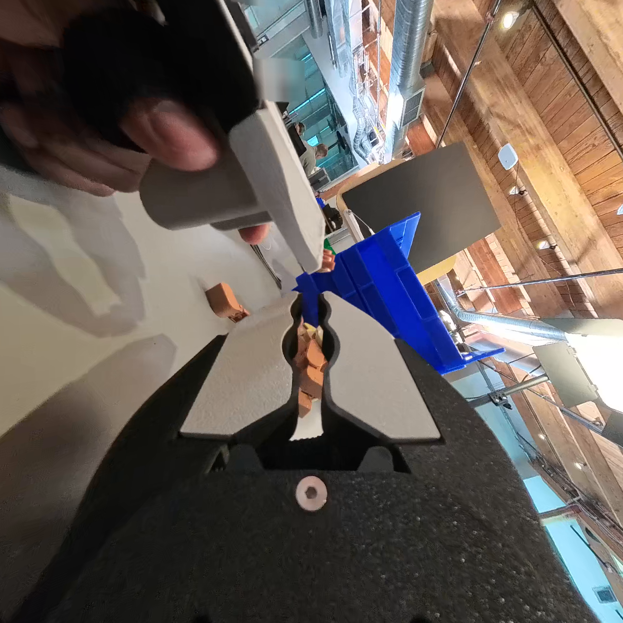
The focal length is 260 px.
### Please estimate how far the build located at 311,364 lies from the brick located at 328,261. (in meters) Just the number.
0.119

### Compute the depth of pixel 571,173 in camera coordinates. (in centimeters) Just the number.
283.7

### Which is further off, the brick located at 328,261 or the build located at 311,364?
build

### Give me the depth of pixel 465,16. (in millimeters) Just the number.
3002

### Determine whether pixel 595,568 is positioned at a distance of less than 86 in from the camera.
Nope.

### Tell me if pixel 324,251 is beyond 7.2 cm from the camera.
Yep.

